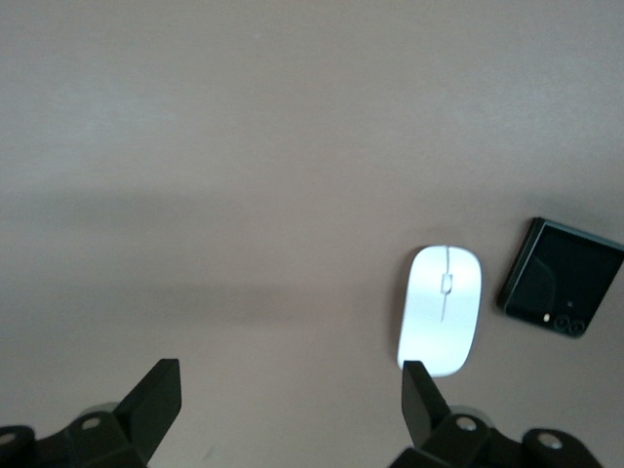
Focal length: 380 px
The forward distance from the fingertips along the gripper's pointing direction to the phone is 13.3 cm.
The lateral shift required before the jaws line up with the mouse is 10.7 cm to the right.
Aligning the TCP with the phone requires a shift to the right.
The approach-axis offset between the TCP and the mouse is 12.7 cm.
